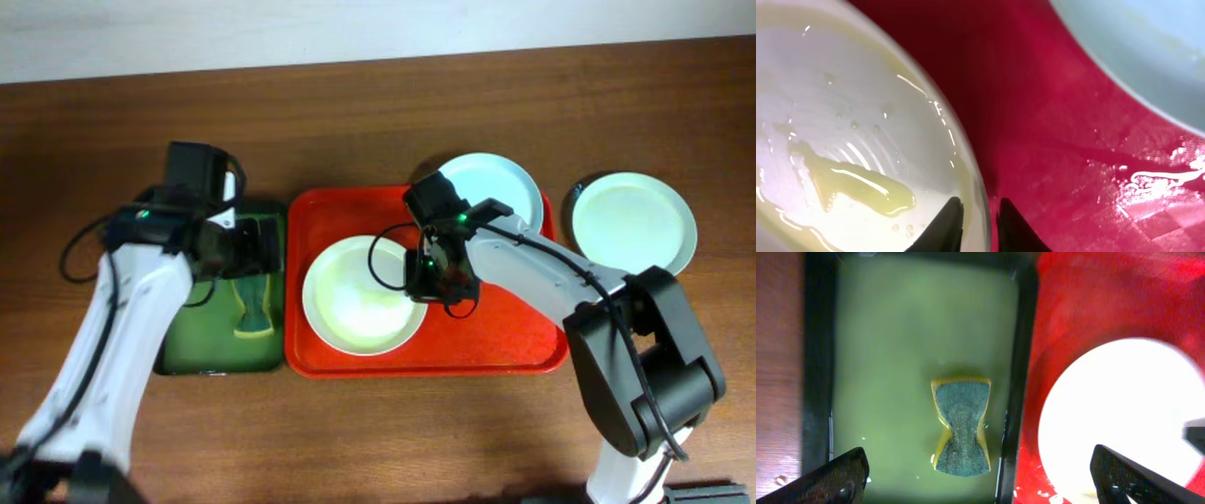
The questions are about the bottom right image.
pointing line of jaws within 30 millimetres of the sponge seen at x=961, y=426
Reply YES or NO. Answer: NO
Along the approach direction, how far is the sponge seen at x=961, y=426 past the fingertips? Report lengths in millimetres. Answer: about 101 millimetres
